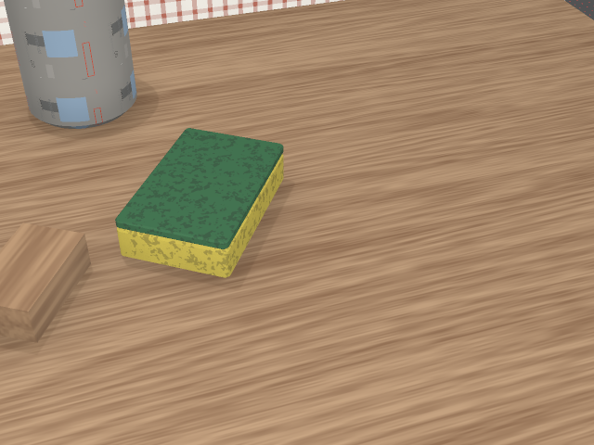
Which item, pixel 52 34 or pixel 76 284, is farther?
pixel 52 34

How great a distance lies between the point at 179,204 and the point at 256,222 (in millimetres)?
53

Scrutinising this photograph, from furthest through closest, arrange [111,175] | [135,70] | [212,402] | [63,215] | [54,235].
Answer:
[135,70]
[111,175]
[63,215]
[54,235]
[212,402]

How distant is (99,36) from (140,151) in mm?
87

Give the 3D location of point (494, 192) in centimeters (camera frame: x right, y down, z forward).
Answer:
(13.7, -2.1, 55.3)

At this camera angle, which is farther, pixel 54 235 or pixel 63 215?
pixel 63 215

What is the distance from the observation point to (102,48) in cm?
57.9

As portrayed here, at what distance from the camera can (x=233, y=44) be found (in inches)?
28.72

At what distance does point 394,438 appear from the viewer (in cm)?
39.2

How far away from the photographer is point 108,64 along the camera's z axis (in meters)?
0.589

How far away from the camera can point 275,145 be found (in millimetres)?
544

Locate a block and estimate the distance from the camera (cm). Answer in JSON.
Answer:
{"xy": [38, 278], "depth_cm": 44.5}

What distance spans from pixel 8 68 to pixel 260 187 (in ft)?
1.025

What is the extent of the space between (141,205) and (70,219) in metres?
0.066

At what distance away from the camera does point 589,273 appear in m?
0.488

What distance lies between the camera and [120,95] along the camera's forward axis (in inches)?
24.06

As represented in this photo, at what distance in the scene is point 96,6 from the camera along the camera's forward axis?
22.00 inches

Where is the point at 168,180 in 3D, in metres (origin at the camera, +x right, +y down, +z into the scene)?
(-0.083, -0.027, 0.511)
